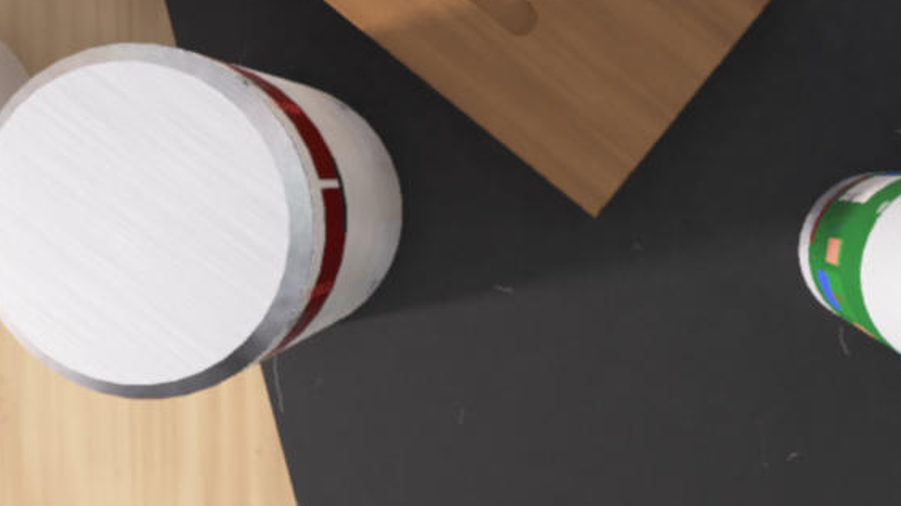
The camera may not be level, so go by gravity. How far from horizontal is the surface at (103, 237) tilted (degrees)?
0 degrees.
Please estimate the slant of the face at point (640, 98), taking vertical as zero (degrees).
90 degrees.
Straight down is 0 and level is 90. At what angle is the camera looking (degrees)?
9 degrees.
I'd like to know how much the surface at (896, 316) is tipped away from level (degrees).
72 degrees.
